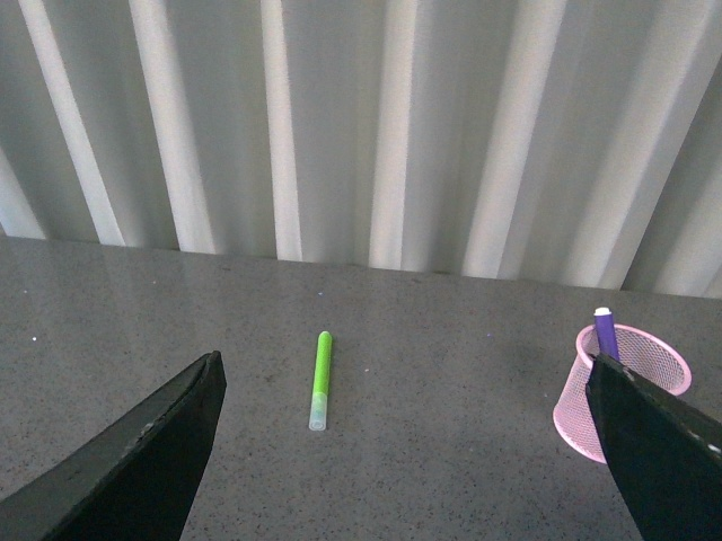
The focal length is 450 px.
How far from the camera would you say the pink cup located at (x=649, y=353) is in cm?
The picture puts the pink cup located at (x=649, y=353) at a depth of 41.1 centimetres.
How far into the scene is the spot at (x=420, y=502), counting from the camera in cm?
The spot at (x=420, y=502) sits 36.8 centimetres from the camera.
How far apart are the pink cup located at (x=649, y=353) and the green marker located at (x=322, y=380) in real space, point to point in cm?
A string stretched from the pink cup located at (x=649, y=353) to the green marker located at (x=322, y=380) would measure 31.4 centimetres.
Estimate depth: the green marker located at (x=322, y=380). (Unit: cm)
The green marker located at (x=322, y=380) sits 46.9 centimetres from the camera.
